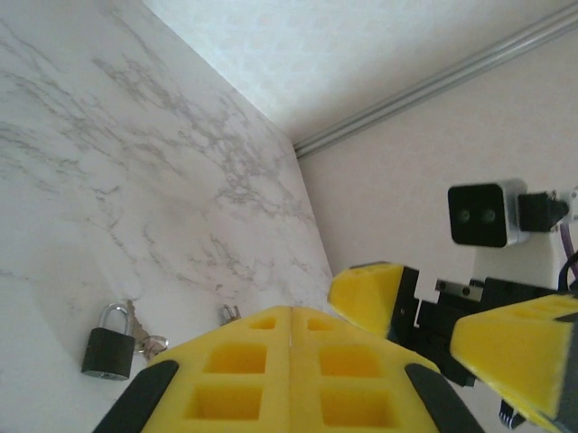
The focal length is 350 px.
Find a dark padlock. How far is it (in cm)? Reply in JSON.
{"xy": [111, 347], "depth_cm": 23.4}
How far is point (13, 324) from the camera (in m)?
0.200
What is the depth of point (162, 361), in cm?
6.5
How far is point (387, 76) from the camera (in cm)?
75.2
